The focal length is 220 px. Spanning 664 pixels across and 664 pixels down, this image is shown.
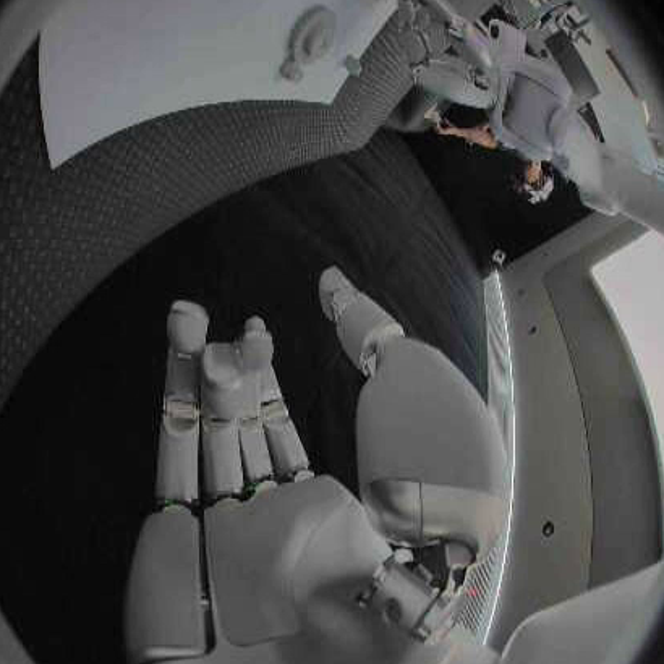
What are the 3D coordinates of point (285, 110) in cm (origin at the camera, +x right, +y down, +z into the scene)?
(-6.1, -25.8, 25.4)

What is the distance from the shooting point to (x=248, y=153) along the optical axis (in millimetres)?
268

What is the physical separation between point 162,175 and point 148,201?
28mm

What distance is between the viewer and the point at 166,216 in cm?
20.9

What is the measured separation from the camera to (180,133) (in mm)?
147

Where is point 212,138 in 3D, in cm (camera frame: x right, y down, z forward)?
(-12.9, -17.9, 19.0)

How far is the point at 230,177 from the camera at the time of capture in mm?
277

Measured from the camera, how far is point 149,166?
14.0 centimetres

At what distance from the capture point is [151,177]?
5.95 inches

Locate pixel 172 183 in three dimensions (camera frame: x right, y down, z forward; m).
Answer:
(-0.174, -0.138, 0.184)

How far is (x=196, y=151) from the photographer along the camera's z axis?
183 millimetres

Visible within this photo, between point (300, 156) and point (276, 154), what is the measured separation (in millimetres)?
102

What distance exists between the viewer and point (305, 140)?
0.373m

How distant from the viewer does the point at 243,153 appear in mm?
259
